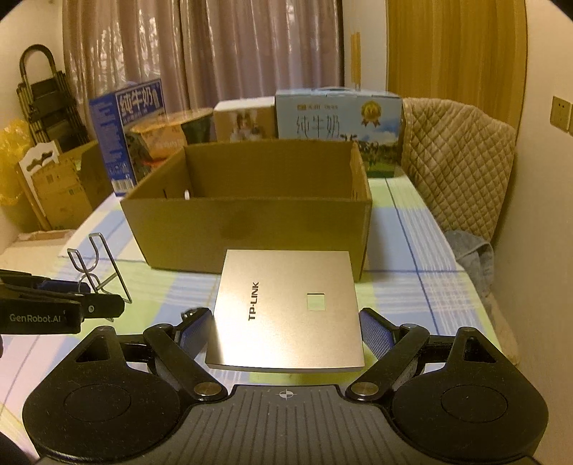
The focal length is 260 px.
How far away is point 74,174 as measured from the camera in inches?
35.48

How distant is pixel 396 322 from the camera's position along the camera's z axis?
11.83 inches

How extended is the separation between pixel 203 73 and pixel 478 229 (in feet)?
4.941

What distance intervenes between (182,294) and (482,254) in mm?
822

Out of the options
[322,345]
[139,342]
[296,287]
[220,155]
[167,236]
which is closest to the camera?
[139,342]

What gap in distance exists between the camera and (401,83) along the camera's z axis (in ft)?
1.835

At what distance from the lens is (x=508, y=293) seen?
2.229 ft

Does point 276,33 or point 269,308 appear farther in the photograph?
point 276,33

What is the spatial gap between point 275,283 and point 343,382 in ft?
0.456

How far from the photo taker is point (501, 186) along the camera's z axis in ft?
2.025

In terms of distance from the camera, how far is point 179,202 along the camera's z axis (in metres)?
0.305

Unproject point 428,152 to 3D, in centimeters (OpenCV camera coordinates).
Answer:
(38.2, -25.6, 61.4)

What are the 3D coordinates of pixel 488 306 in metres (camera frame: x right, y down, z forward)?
(0.573, 0.165, 0.586)

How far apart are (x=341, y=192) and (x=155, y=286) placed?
36.7 cm

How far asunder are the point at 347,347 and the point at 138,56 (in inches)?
72.42

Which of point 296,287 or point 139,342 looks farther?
point 296,287

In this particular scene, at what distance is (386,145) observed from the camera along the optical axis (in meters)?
0.540

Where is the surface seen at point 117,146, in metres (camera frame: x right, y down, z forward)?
(-0.403, -0.242, 0.517)

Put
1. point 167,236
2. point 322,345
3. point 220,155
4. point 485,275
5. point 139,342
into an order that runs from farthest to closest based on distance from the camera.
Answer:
point 485,275, point 220,155, point 167,236, point 322,345, point 139,342

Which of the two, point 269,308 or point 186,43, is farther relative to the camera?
point 186,43

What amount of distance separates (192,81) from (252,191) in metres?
1.132

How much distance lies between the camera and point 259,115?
0.505m

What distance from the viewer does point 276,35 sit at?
3.565 ft
